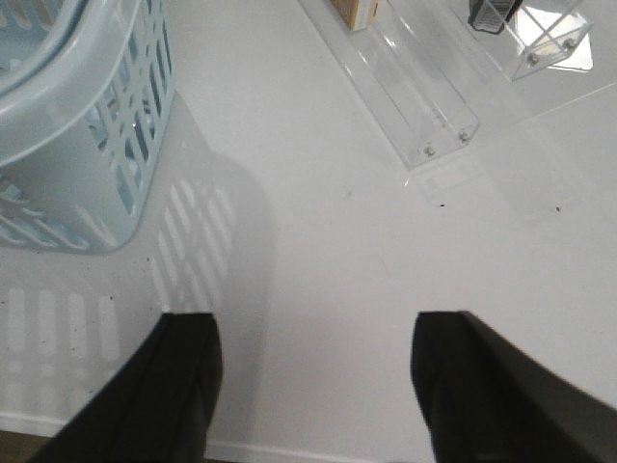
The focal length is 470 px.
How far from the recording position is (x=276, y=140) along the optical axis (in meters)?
0.375

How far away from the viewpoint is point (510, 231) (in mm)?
352

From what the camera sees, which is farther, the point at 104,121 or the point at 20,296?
the point at 20,296

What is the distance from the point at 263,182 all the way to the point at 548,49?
209mm

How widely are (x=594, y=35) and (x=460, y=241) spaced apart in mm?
263

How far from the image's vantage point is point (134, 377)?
8.8 cm

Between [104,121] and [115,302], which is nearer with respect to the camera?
[104,121]

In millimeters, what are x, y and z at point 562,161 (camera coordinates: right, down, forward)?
(205, -47, 381)

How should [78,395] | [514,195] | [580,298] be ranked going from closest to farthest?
[78,395] < [580,298] < [514,195]

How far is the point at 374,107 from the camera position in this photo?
39.4 cm

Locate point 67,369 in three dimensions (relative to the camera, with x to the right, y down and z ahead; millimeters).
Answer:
(-147, 92, 295)

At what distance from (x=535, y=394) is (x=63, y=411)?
0.952 ft

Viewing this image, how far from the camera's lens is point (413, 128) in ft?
1.270

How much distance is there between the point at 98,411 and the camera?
7.9cm

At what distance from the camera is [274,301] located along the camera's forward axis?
0.321m

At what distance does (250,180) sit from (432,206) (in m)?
0.139

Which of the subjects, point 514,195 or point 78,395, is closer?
point 78,395

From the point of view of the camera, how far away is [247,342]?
308mm

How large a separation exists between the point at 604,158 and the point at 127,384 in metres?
0.413

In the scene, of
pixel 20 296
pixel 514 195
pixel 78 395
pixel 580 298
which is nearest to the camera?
pixel 78 395

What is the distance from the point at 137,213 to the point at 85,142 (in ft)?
0.355

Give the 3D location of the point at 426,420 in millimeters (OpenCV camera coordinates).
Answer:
(26, 43, 102)

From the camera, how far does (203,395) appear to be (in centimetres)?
9.7
